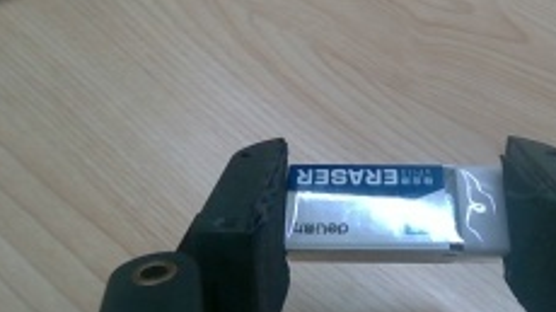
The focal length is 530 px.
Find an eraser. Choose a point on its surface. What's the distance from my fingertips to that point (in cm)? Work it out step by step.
Where the fingertips would meet: at (391, 179), depth ≈ 11.2 cm
Eraser: at (387, 211), depth ≈ 8.8 cm
Ahead = object depth - fingertip depth = 8.8 - 11.2 = -2.4 cm
Right of the fingertips ≈ -0.2 cm
Down from the fingertips ≈ 0.4 cm
Straight-line distance = √(ahead² + right² + down²) = √((-2.4)² + (-0.2)² + 0.4²) = 2.4 cm
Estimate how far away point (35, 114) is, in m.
0.20
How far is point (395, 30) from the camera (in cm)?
21.0
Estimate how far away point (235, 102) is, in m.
0.20
